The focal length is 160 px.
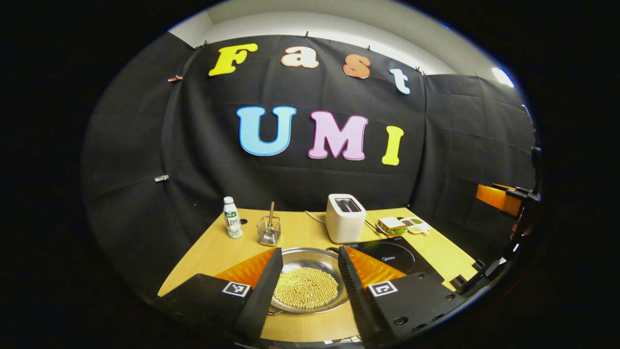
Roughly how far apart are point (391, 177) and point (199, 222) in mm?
1349

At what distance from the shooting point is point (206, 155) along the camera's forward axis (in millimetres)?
727

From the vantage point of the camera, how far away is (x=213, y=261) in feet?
1.253

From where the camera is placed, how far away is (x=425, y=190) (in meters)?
1.031

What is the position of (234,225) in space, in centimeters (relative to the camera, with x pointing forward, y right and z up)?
(53.0, -30.6, -20.7)

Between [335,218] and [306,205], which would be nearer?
[335,218]

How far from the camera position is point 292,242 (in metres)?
0.584

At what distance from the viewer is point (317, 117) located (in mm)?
828

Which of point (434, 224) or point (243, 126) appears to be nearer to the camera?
point (243, 126)

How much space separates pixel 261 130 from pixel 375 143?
697mm

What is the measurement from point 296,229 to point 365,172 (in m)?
0.591

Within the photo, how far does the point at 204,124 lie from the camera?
2.222 feet

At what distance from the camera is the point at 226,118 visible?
71.1cm

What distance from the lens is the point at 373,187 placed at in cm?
101.0

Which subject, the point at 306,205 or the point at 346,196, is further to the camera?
the point at 306,205

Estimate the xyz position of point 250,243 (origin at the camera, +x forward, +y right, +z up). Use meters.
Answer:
(0.535, -0.250, -0.294)

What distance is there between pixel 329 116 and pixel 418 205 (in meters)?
1.039
